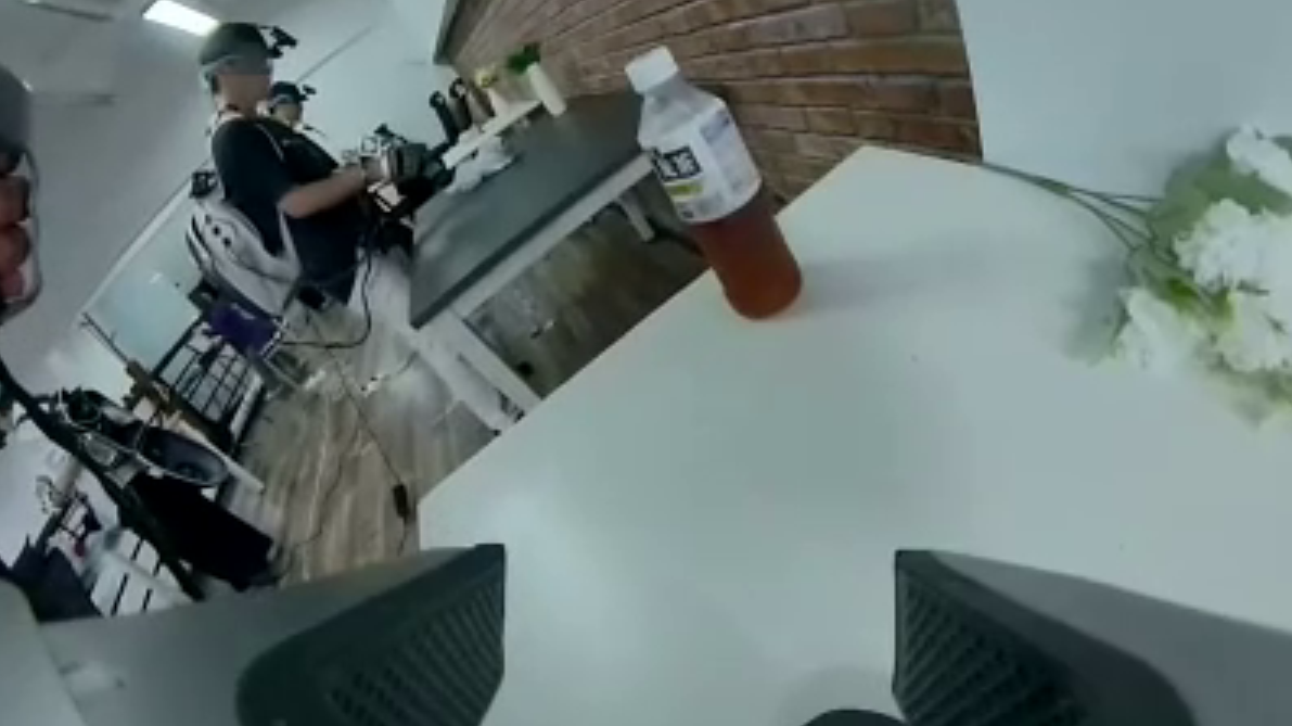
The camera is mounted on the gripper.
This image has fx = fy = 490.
1. Teleop here, how wide is the bottle at pixel 691,141 so I can set the jaws? A rough figure will do.
Something like 6 centimeters.
2. What's the z-distance of the bottle at pixel 691,141 from the camera? A rough figure will do.
The bottle at pixel 691,141 sits about 29 centimeters away.
